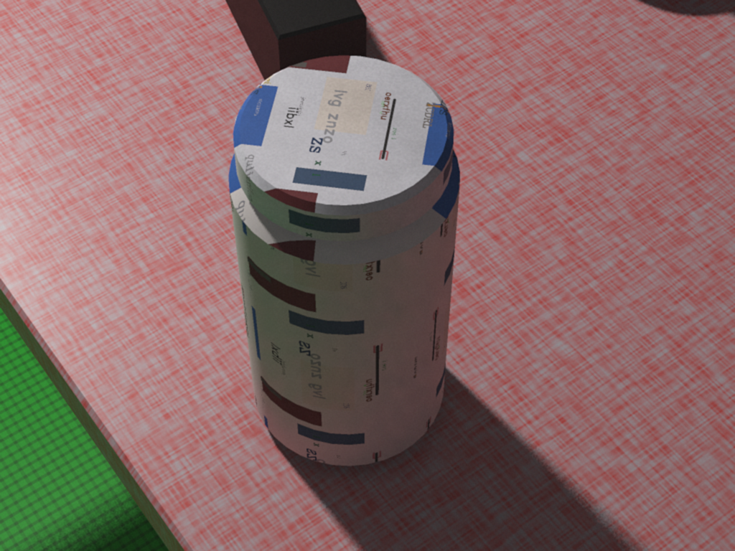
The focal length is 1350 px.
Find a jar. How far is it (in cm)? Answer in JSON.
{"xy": [345, 254], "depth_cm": 38.1}
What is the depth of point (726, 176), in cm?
56.1
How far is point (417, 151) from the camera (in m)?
0.381
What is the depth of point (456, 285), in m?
0.526
